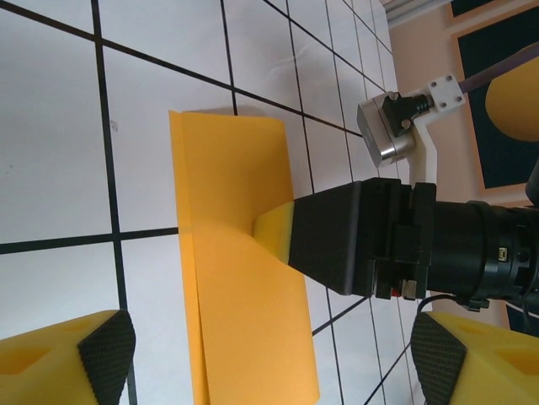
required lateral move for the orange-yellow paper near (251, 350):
left
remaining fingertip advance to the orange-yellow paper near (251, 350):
82 mm
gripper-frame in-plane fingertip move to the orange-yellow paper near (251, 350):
13 mm to the left, then 109 mm down
